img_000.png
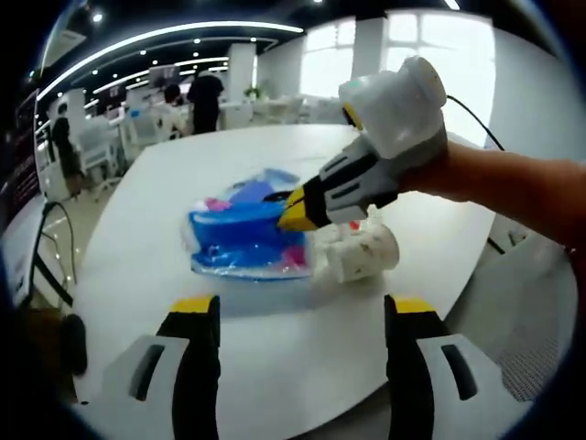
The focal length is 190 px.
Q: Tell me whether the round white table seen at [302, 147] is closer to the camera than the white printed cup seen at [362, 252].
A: No
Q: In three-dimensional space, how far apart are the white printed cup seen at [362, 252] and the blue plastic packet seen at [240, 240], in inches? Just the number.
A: 5.7
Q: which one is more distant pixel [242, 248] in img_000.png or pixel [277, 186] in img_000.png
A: pixel [277, 186] in img_000.png
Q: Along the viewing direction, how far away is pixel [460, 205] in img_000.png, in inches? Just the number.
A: 18.7
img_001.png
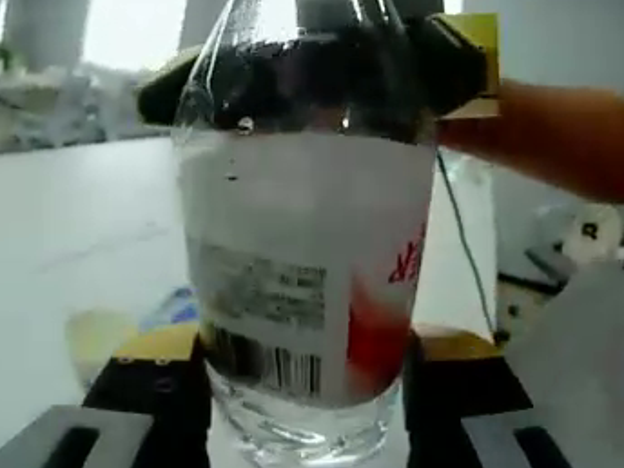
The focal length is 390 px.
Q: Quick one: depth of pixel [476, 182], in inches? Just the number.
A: 62.1
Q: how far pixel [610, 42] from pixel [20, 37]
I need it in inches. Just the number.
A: 276.8
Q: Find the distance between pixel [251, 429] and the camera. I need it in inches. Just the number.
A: 3.9
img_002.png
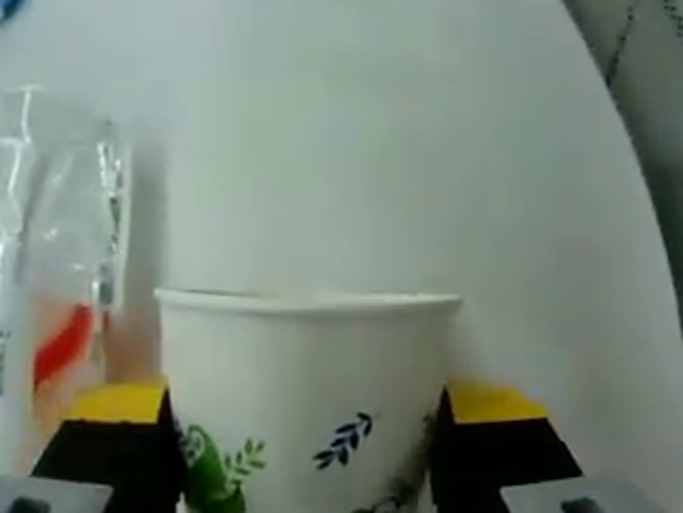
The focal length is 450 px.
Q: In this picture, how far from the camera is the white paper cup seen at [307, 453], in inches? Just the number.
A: 2.8
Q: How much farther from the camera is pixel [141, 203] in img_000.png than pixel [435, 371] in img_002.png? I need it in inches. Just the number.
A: 10.7
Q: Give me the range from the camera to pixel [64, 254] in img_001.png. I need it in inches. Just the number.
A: 19.3
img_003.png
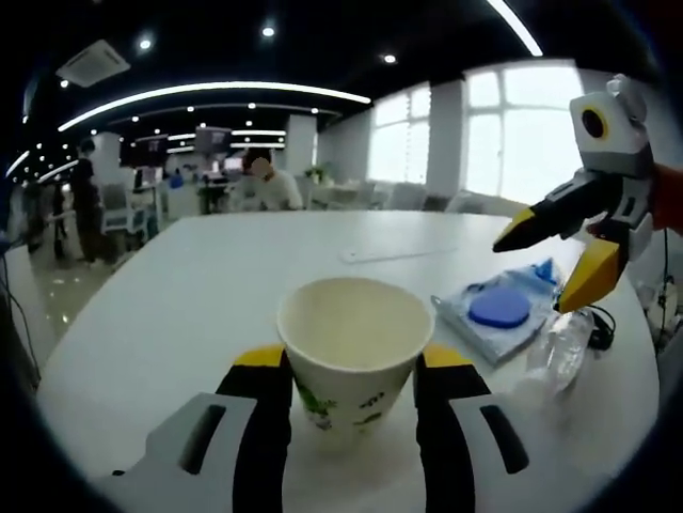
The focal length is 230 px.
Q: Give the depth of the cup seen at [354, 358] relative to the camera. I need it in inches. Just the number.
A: 4.5
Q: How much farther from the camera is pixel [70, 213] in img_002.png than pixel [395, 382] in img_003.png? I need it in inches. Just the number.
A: 1.6
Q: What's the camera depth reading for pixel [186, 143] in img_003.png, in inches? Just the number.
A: 171.2
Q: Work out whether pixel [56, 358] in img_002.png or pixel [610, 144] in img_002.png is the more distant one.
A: pixel [610, 144] in img_002.png
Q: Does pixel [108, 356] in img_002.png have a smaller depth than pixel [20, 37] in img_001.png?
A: Yes
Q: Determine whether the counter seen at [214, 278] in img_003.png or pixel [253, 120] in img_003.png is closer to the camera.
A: counter seen at [214, 278] in img_003.png
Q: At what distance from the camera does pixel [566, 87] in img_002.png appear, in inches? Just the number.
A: 6.3
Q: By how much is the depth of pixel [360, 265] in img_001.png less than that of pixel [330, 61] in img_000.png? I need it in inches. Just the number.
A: 115.2
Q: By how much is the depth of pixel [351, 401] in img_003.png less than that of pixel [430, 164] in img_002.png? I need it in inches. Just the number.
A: 3.1
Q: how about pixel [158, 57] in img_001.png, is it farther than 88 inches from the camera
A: Yes
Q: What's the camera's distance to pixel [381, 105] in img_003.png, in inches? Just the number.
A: 155.2
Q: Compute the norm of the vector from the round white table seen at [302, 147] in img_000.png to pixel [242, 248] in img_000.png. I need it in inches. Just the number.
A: 24.6
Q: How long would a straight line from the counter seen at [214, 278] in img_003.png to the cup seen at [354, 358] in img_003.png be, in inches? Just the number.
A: 10.6
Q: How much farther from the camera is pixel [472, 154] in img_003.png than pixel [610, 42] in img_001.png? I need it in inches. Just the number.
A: 30.9
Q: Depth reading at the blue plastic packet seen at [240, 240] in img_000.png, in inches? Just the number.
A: 8.0
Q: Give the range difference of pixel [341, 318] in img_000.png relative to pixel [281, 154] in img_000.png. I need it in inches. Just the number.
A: -17.4
